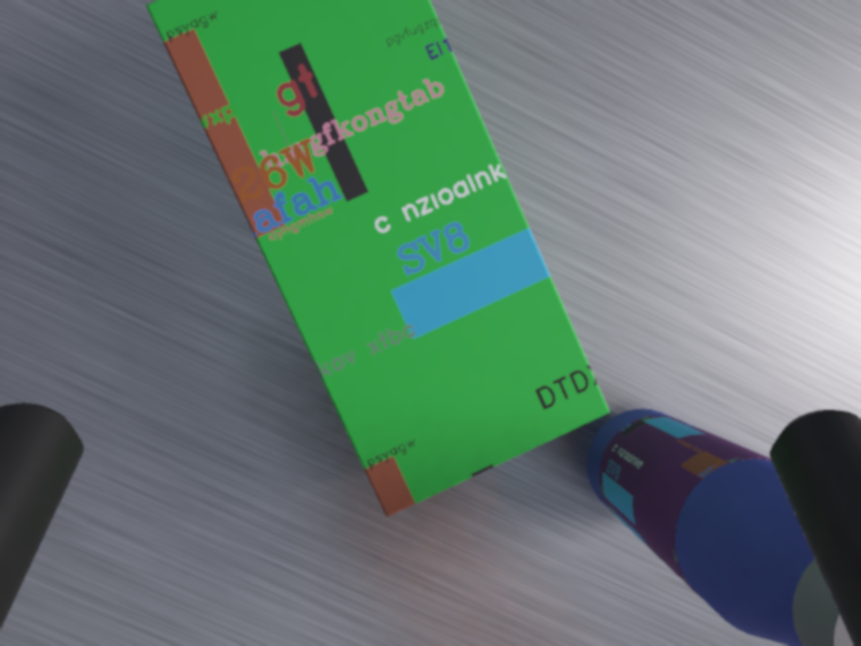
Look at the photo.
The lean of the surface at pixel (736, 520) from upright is 20°.
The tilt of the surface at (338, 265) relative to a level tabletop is 0°.
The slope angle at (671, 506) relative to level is 90°.
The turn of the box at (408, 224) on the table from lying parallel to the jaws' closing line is 65°.
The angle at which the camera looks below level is 85°.
